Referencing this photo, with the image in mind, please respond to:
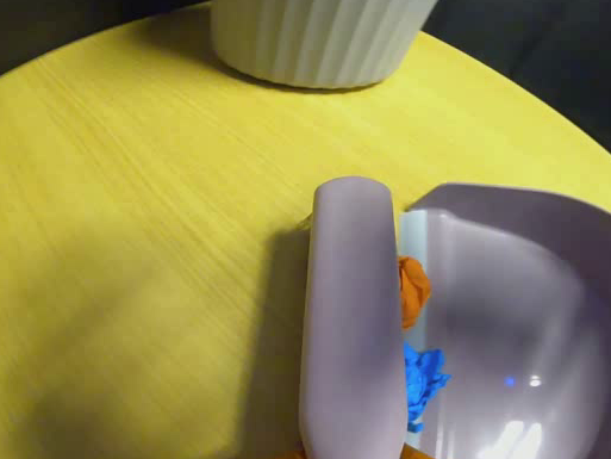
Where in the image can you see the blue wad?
(423,382)

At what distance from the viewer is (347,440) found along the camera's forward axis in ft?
0.28

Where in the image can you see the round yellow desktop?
[66, 256]

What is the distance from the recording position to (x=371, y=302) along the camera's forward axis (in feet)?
0.36

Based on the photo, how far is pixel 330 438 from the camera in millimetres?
88

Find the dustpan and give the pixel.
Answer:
(542, 354)

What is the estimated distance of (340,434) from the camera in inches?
3.47

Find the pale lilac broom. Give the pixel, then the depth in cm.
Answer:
(353, 317), 10.8 cm
